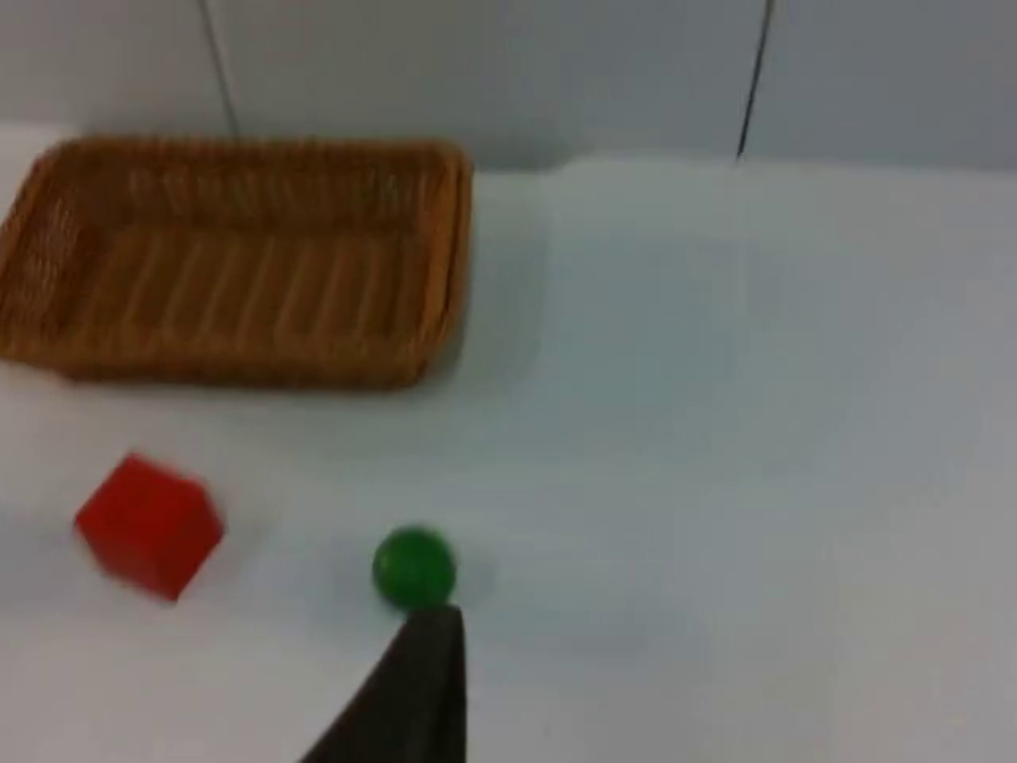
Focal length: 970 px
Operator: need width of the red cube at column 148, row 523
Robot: 2.6 in
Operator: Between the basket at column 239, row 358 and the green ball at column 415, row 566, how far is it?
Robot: 6.4 in
